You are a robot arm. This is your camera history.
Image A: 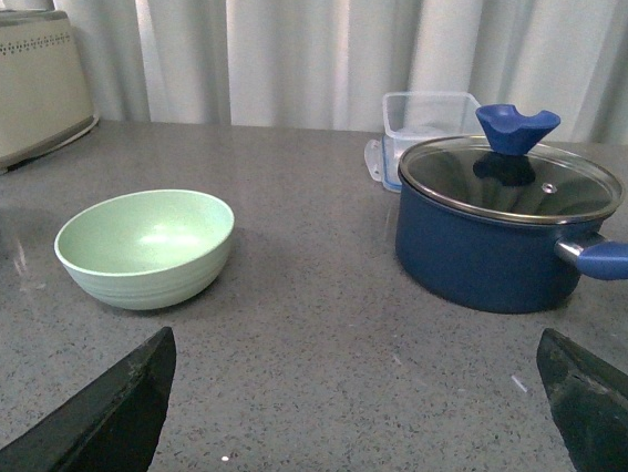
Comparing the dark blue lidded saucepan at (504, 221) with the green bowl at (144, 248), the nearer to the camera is the dark blue lidded saucepan.
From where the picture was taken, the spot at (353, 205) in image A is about 51.9 centimeters away.
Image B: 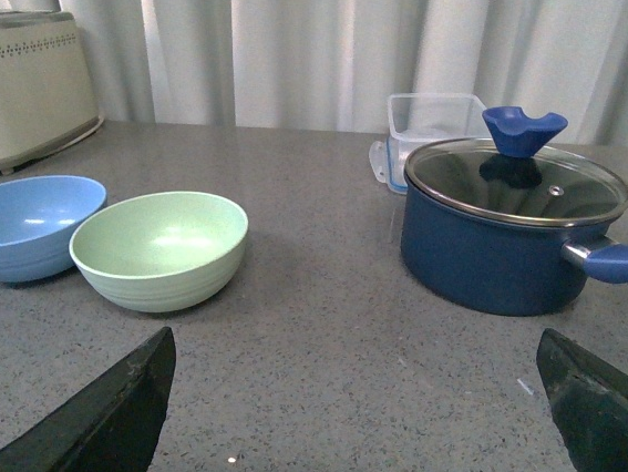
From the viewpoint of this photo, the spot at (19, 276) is 35.5 centimeters away.
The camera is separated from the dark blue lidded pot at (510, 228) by 30.6 centimeters.
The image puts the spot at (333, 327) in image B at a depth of 33.6 centimeters.
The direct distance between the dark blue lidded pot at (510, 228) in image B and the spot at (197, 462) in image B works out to 24.8 centimeters.
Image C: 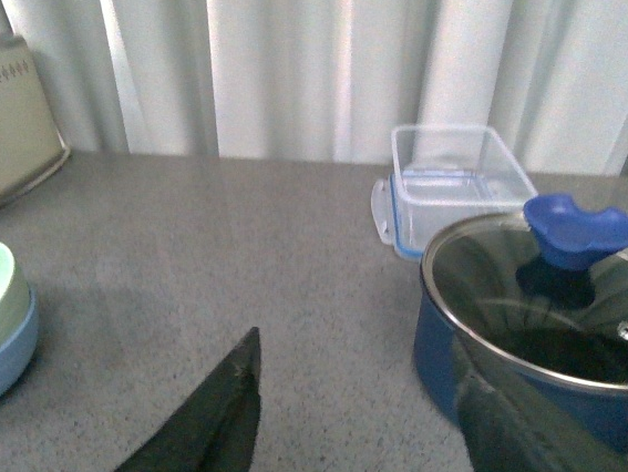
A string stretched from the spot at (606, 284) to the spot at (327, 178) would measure 41.2 centimeters.
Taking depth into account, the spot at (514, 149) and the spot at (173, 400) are 58.8 centimeters apart.
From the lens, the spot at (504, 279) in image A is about 33.1 centimeters away.
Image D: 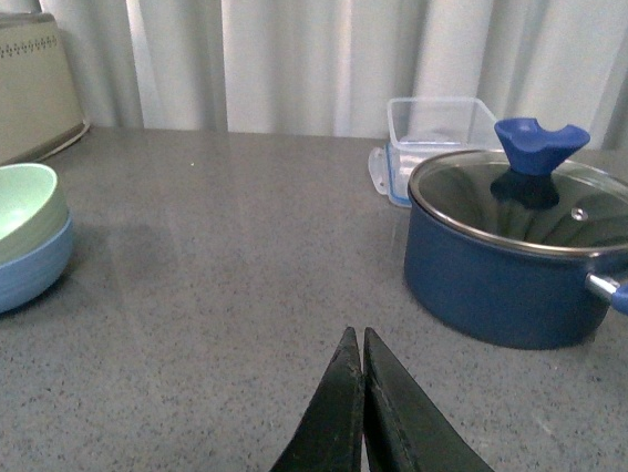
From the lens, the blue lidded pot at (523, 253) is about 27.0 centimeters away.
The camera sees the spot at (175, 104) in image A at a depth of 78.4 centimeters.
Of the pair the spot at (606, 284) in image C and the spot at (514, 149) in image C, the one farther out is the spot at (514, 149) in image C.
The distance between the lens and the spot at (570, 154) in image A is 38.8 centimeters.
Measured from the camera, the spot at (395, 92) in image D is 70.1 centimeters away.
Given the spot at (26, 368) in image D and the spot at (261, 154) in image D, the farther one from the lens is the spot at (261, 154) in image D.
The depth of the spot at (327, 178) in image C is 63.7 centimeters.
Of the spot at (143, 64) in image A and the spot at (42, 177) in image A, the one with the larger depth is the spot at (143, 64) in image A.
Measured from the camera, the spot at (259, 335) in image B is 32.8 centimeters away.
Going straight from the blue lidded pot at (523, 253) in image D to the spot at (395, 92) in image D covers 49.3 centimeters.
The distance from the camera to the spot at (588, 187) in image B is 34.0 centimeters.
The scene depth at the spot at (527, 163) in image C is 65.9 centimeters.
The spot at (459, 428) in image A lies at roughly 26.1 centimeters from the camera.
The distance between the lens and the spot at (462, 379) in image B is 29.3 centimeters.
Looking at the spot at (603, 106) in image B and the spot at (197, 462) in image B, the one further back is the spot at (603, 106) in image B.
